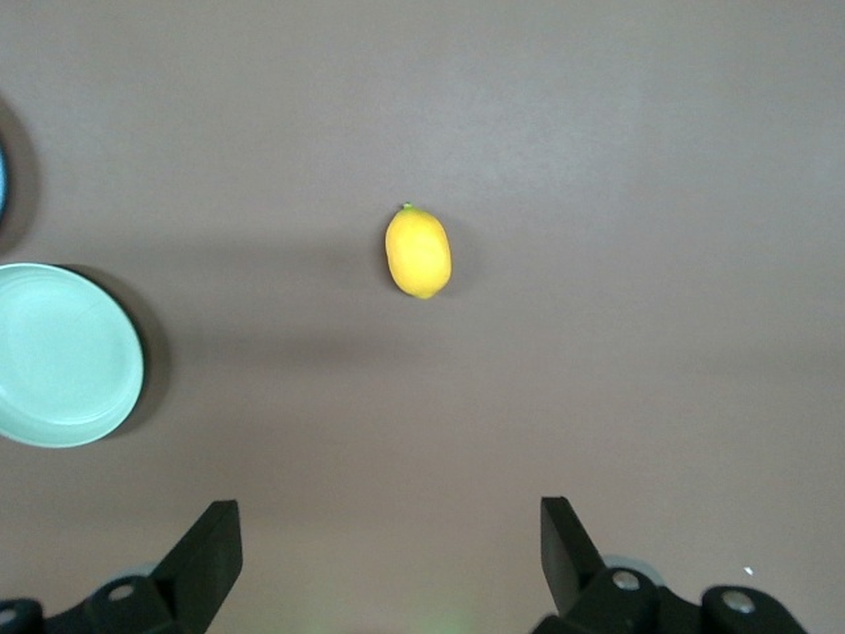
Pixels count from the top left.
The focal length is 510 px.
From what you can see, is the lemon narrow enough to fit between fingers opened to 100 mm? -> yes
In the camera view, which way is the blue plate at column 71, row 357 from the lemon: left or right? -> left
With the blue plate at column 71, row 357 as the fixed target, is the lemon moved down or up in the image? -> down
